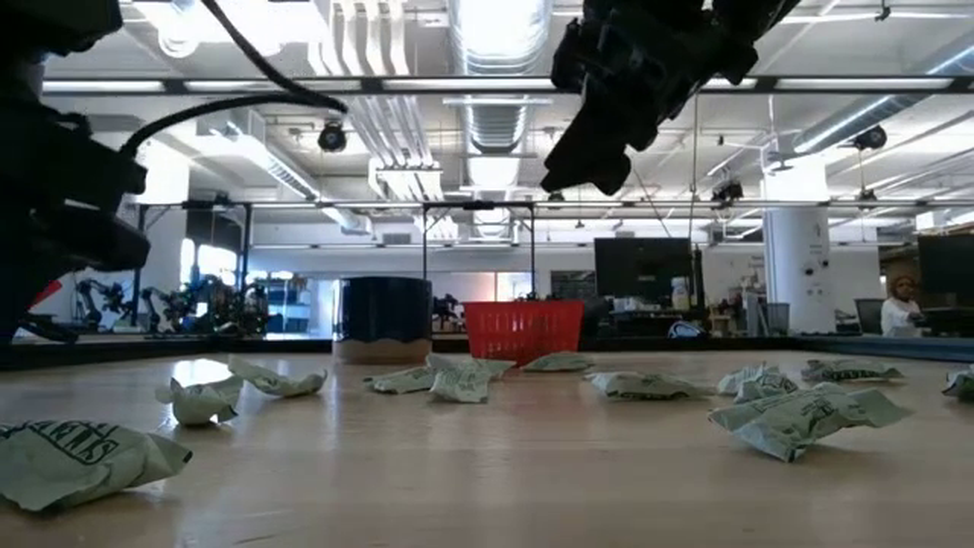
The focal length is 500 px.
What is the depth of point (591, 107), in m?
0.383
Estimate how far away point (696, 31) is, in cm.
41.4
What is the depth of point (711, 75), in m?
0.427
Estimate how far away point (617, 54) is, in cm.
40.6
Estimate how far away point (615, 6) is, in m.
0.440
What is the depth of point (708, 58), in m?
0.414
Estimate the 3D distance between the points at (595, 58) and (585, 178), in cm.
9.8
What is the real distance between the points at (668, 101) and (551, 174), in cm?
11.1
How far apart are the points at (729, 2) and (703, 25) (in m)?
0.030
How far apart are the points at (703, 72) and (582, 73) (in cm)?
10.0
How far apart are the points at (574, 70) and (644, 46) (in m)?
0.111
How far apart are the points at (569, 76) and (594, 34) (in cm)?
4.9
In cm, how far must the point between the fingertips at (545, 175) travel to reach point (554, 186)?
1.7
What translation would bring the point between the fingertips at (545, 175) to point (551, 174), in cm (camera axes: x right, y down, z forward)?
0.7, -0.5, 1.7
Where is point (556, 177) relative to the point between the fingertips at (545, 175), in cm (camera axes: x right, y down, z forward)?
1.1, -0.2, 1.6
